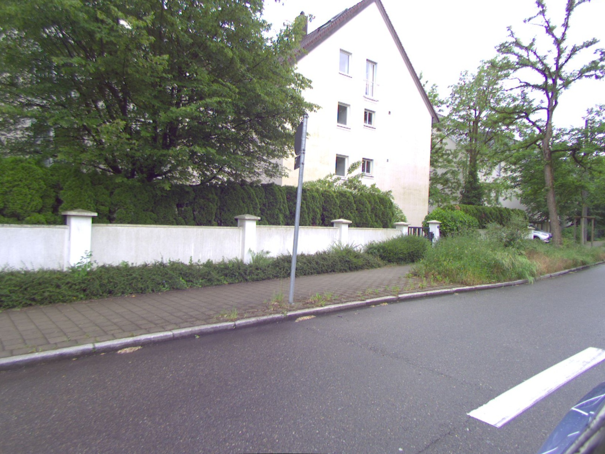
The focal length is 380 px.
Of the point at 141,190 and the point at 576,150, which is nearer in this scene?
the point at 141,190

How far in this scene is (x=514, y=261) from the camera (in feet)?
34.7

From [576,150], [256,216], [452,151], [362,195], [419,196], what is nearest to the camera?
[256,216]

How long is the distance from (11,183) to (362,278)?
24.6 ft

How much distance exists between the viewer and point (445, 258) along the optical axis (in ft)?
32.8

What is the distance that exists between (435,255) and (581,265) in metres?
7.47

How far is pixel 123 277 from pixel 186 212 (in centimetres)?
245

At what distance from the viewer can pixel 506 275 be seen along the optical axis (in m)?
10.2

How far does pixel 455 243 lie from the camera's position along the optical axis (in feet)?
33.9

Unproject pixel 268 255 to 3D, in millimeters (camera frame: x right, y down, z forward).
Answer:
(-936, 741, 10162)

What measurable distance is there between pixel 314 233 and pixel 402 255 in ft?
11.9

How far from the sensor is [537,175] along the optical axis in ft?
61.0

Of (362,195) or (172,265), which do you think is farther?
(362,195)

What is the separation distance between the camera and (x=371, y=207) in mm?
14087

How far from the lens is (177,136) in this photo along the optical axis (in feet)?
29.3

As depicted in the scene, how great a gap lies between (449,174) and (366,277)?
24547 mm

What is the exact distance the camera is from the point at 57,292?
586 centimetres

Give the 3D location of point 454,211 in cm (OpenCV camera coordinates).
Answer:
(710, -71, 1805)

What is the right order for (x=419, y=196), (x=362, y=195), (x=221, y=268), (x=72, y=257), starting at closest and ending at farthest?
(x=72, y=257) → (x=221, y=268) → (x=362, y=195) → (x=419, y=196)

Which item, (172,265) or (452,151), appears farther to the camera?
(452,151)

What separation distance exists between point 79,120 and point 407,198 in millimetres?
19631

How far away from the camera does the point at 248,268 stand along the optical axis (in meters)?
8.82

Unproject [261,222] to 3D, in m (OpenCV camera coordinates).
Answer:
(-1.16, -0.12, 10.46)
